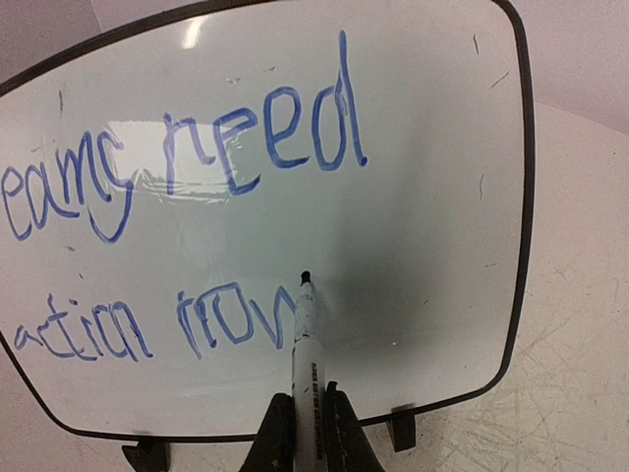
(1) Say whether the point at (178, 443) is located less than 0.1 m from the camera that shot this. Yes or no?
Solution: no
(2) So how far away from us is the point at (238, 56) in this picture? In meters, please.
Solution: around 0.104 m
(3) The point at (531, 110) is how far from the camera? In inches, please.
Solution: around 4.5 in
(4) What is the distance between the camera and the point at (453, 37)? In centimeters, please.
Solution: around 10.4 cm
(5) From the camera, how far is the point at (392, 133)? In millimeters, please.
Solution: around 116 mm
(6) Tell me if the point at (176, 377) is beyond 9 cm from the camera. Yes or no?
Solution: yes
